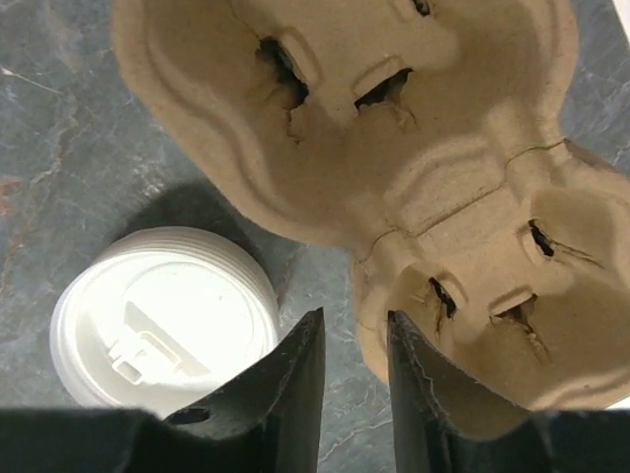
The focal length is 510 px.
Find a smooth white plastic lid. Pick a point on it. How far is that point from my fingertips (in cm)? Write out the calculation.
Where the fingertips would meet: at (355, 320), depth ~ 15.0 cm
Smooth white plastic lid: at (165, 315), depth ~ 21.1 cm
Forward = object depth - fingertip depth = 21.1 - 15.0 = 6.1 cm
Right of the fingertips ~ -8.0 cm
Down from the fingertips ~ 0.5 cm
Total distance = sqrt(forward**2 + right**2 + down**2) = sqrt(6.1**2 + (-8.0)**2 + 0.5**2) = 10.1 cm
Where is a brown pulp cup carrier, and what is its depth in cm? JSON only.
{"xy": [354, 98], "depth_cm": 17.0}
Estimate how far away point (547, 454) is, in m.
0.033
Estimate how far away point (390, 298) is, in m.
0.164
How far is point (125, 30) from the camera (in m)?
0.120
